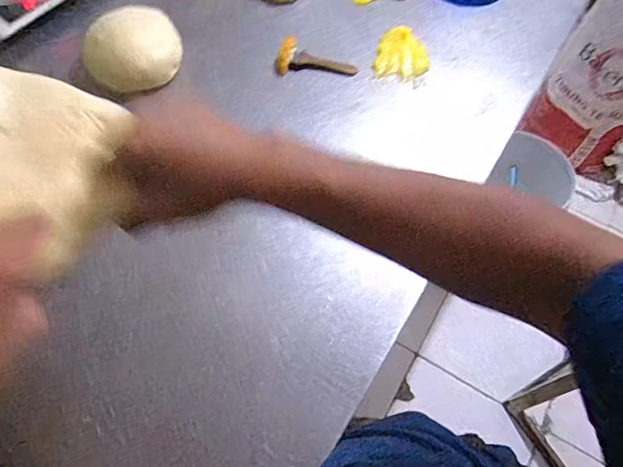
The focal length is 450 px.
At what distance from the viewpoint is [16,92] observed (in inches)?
15.53

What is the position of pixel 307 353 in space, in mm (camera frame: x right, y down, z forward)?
(-5, 147, 551)

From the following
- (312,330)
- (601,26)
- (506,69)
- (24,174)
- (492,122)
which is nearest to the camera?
(24,174)

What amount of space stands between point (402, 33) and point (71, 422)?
75.6 cm

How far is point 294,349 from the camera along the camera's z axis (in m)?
0.553

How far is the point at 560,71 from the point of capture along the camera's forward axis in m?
1.522

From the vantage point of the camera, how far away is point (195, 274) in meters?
0.593

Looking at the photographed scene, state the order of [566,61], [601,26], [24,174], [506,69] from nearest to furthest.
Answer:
1. [24,174]
2. [506,69]
3. [601,26]
4. [566,61]

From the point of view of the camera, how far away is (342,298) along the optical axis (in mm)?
578

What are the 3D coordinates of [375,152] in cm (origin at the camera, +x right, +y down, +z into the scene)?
(10.2, -12.9, 71.6)

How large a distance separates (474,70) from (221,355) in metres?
0.623

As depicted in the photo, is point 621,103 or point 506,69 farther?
point 621,103

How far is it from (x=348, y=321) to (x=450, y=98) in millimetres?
396

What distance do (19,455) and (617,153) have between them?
184.4cm

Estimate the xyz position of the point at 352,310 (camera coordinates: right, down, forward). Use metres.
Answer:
(0.052, 0.097, 0.571)

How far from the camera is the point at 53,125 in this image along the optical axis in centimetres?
40.0

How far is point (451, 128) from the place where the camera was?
27.87 inches

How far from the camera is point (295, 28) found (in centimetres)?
83.9

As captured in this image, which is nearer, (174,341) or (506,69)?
(174,341)

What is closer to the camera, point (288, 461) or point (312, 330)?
point (288, 461)

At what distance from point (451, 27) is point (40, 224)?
742mm

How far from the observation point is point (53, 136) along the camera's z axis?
39.7cm

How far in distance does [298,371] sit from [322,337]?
0.051 metres
